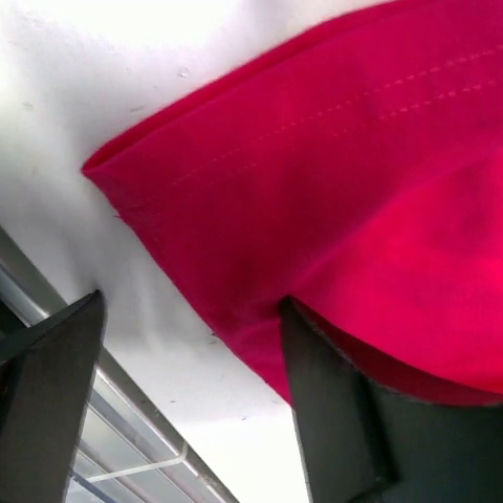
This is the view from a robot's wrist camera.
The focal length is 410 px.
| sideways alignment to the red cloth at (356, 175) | Right by 1.9 inches |
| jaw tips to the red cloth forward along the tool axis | 0.3 inches |
